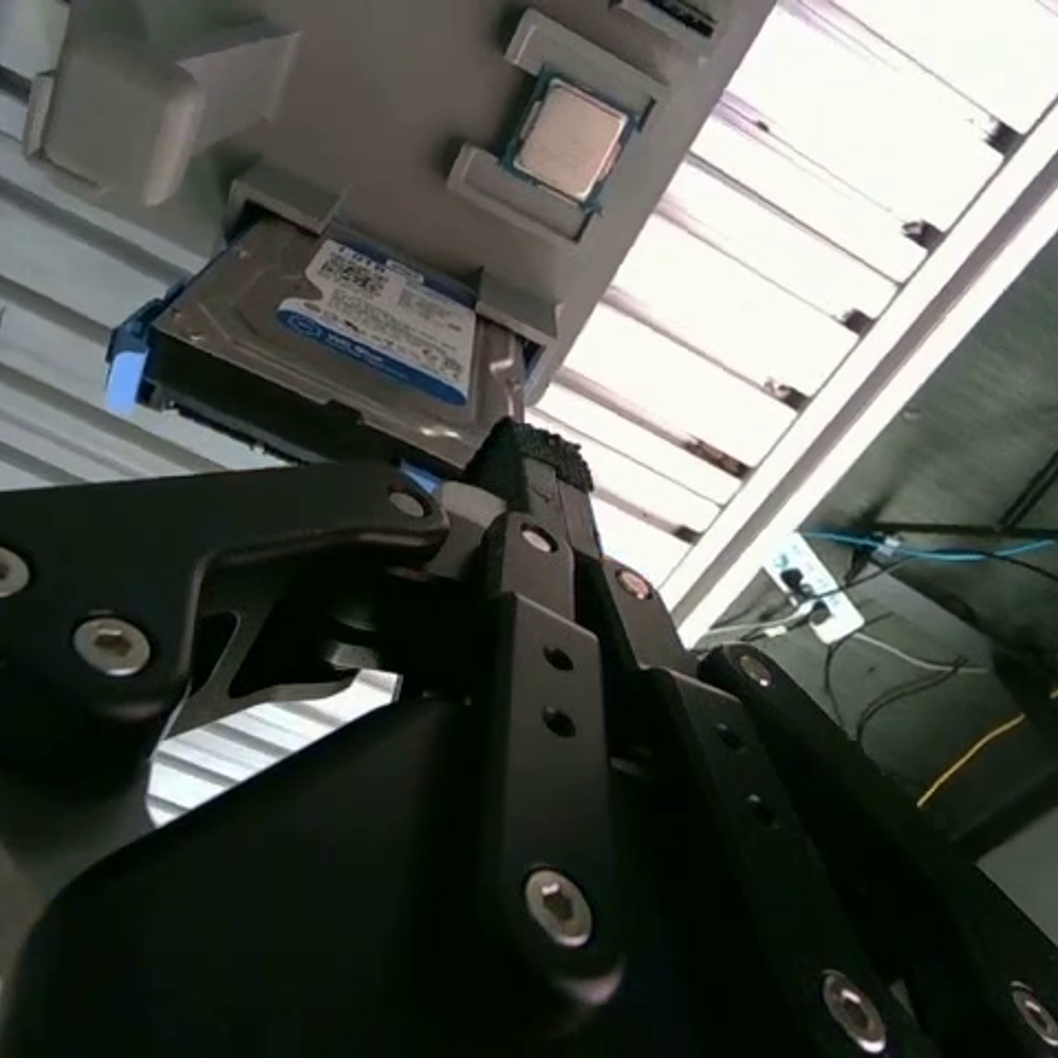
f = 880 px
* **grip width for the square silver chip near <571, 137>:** 33 mm
